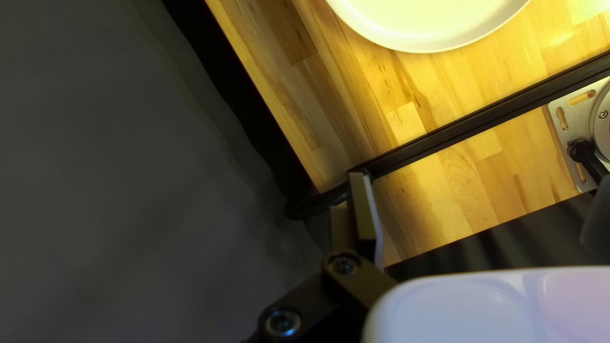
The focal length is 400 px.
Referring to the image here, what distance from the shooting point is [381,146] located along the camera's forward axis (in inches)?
19.21

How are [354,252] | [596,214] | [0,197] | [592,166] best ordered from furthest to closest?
[592,166] → [0,197] → [596,214] → [354,252]

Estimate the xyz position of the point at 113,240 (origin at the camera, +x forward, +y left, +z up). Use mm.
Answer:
(335, 161, -59)

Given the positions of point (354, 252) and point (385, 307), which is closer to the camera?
point (385, 307)

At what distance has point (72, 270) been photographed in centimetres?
29.3

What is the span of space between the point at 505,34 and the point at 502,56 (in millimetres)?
22

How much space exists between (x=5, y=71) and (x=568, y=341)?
38.9cm

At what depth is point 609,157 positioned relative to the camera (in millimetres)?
447

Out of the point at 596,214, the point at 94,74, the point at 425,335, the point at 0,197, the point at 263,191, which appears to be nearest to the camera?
the point at 425,335

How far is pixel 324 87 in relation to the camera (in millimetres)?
469

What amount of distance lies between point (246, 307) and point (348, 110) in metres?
0.260

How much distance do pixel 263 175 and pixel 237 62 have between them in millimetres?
196

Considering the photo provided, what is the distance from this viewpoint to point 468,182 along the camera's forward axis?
0.492m

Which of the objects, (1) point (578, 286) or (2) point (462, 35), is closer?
(1) point (578, 286)

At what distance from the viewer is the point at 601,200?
137 mm

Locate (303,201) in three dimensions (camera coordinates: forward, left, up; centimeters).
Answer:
(52.5, 0.2, -4.0)

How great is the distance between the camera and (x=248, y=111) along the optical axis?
0.608m

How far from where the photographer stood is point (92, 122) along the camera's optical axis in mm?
372

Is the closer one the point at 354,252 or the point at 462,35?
the point at 354,252

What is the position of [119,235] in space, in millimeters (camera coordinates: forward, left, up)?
(342, 159, -55)

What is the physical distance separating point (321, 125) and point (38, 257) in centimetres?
31.6

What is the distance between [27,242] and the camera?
274 mm
